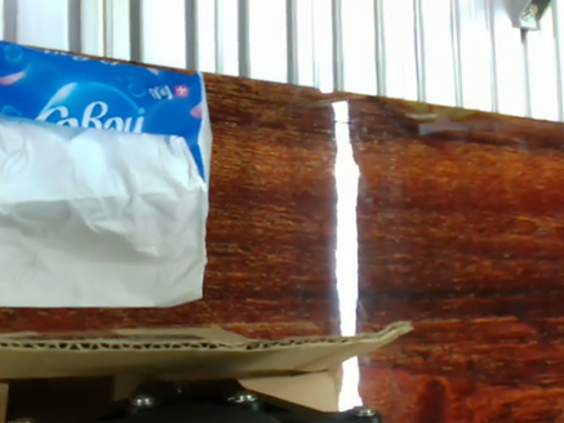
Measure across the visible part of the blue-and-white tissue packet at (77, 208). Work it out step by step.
True span ≈ 15.1 cm
Opposite edges: (73, 306), (85, 56)
Span in pixels = √((85 - 73)² + (306 - 56)²) = 250 px
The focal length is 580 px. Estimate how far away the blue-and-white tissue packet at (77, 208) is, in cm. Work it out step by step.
Depth = focal length · true span / span in pixels = 580 · 15.1 / 250 = 35.0 cm
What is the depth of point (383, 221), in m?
0.458
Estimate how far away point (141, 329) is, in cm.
38.1
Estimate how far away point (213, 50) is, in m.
0.414
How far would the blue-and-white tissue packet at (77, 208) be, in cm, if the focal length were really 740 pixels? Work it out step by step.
Depth = focal length · true span / span in pixels = 740 · 15.1 / 250 = 44.7 cm
